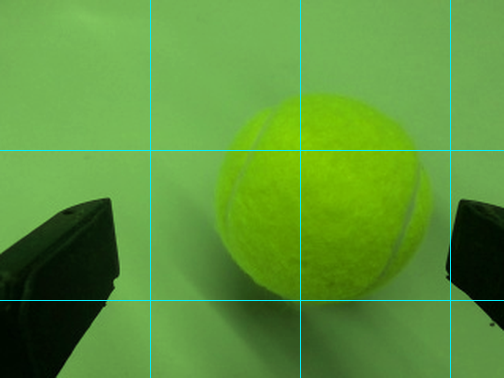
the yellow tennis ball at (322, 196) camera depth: 8 cm
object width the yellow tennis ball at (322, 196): 6 cm
